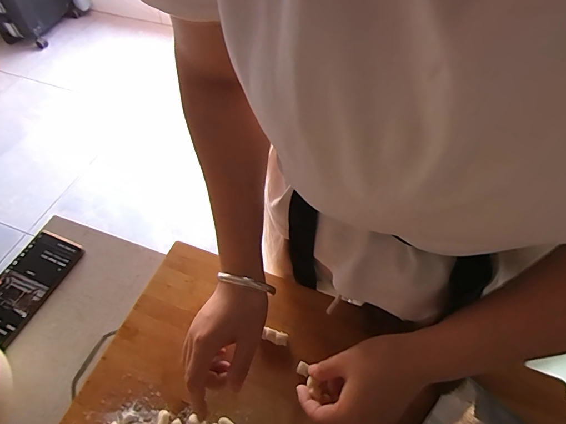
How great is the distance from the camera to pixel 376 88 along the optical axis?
158mm

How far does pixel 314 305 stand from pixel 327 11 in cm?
35.1

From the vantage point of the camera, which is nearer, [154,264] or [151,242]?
[154,264]

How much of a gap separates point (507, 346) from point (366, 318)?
0.501 feet

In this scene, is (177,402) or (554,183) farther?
(177,402)

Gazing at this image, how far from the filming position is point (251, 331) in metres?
0.339

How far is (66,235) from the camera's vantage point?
517 mm

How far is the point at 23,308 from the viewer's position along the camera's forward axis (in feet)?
1.461

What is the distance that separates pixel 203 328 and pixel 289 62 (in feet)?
0.819

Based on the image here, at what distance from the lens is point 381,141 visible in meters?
0.175

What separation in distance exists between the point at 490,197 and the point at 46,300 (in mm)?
514

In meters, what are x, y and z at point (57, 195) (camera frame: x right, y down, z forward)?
(-1.020, -0.077, 1.598)

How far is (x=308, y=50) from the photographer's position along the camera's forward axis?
159mm

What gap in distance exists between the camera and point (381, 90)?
157mm

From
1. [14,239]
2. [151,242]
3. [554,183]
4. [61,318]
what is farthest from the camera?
[151,242]

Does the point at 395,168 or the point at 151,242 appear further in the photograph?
the point at 151,242

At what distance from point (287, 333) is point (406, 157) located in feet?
0.983

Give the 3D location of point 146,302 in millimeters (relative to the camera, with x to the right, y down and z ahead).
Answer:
(-167, 111, 437)

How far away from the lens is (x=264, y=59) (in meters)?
0.188

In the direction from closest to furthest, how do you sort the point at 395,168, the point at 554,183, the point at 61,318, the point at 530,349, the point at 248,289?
the point at 554,183 < the point at 395,168 < the point at 530,349 < the point at 248,289 < the point at 61,318

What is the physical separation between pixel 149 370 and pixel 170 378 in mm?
28

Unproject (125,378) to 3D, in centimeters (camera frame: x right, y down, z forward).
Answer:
(-17.3, 18.3, 38.8)

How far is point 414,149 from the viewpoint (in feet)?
0.545
